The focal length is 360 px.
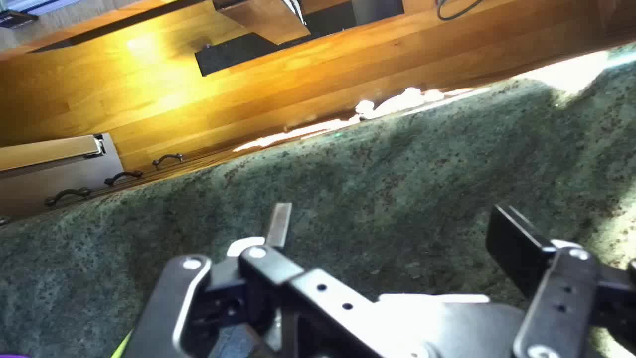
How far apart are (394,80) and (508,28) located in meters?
0.374

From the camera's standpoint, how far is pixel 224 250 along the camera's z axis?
0.348 metres

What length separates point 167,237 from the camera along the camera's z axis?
1.149 feet

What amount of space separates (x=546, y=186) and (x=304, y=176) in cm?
20.3

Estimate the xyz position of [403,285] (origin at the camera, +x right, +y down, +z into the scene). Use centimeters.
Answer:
(7.6, 9.7, 33.6)

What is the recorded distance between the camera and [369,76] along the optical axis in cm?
119.9

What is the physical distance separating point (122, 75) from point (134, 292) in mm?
1138

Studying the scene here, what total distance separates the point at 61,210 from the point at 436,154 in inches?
14.44

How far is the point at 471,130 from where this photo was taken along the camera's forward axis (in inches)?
11.80

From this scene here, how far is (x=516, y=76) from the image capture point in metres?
0.300

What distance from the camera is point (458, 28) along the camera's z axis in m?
1.145

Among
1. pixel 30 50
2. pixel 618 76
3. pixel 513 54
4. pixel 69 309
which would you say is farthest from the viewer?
pixel 513 54

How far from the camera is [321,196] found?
325mm

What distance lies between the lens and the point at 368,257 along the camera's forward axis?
0.334 m

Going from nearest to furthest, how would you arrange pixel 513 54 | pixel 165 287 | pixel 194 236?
pixel 165 287, pixel 194 236, pixel 513 54

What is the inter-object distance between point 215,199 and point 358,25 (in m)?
0.863

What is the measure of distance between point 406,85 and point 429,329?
119.8cm

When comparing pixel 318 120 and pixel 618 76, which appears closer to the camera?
pixel 618 76

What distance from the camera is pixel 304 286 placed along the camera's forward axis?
0.091 metres

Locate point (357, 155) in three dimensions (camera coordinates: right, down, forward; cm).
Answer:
(3.2, -2.2, 31.4)

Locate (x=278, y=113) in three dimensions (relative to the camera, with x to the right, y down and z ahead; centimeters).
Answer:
(-14.6, -22.9, 124.6)

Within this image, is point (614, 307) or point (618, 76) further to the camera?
point (618, 76)
